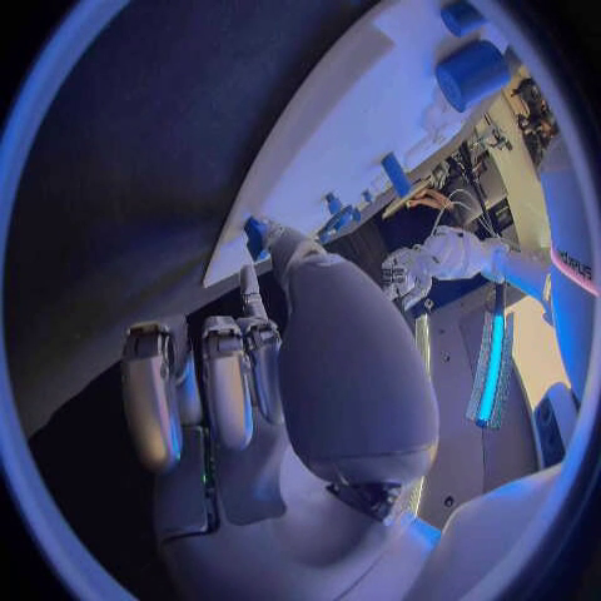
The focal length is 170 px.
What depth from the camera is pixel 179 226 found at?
86 mm

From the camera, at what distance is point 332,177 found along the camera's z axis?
0.123m

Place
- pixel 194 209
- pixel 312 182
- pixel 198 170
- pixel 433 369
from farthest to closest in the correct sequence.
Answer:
pixel 433 369, pixel 312 182, pixel 194 209, pixel 198 170

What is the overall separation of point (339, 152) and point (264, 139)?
0.165 ft

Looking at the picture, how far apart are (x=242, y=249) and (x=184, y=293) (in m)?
0.082

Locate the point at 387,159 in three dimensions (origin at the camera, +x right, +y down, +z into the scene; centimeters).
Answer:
(8.7, -10.6, 12.4)

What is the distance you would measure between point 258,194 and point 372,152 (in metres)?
0.098

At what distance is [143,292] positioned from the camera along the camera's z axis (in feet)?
0.357

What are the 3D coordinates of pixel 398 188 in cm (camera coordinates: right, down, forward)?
(9.6, -8.4, 12.7)

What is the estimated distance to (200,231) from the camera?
0.345 ft

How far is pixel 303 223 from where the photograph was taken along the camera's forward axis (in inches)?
7.74

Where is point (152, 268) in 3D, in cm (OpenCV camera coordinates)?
(-10.5, -1.9, 9.6)

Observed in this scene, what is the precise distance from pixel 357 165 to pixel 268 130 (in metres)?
0.089

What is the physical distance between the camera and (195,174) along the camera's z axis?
2.59 inches

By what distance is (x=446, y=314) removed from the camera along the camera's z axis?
7.147 feet

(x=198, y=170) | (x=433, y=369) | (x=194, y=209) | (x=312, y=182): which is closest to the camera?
(x=198, y=170)

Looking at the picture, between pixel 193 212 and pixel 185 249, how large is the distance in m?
0.035

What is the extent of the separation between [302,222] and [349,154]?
97 millimetres

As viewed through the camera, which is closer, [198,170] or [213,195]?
[198,170]

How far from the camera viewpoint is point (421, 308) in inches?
100.77

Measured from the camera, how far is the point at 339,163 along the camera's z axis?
0.350ft

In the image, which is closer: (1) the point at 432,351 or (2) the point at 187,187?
(2) the point at 187,187

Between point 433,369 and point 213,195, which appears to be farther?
point 433,369
